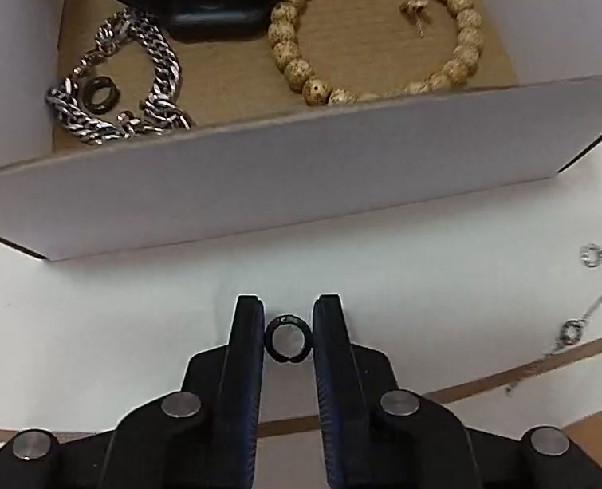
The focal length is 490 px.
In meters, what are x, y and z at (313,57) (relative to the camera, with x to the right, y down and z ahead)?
(0.005, -0.064, 0.160)

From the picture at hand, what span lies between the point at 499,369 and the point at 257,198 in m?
0.091

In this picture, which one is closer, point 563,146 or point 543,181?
point 563,146

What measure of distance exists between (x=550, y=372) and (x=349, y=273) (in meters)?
0.074

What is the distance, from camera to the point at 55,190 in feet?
0.294

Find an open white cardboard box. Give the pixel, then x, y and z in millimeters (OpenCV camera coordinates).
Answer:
(281, 183), at (-4, -14, 110)

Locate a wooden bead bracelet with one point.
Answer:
[377, 23]

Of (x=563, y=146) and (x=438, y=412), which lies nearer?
(x=438, y=412)

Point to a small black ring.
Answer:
(287, 340)

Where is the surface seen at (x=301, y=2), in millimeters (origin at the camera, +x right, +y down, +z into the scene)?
(0, -86, 161)

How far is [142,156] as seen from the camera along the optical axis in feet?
0.272

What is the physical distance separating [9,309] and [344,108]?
12.9cm

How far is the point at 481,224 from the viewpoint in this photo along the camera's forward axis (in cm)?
14.9

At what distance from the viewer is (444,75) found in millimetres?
152

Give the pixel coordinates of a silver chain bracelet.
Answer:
(122,95)

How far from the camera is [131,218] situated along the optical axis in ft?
0.378

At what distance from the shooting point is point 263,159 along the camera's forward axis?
0.306ft

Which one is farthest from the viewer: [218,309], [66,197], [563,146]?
[218,309]

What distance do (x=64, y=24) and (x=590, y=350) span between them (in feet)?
0.746

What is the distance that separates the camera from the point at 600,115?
0.339 ft

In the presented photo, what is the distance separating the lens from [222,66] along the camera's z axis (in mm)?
160
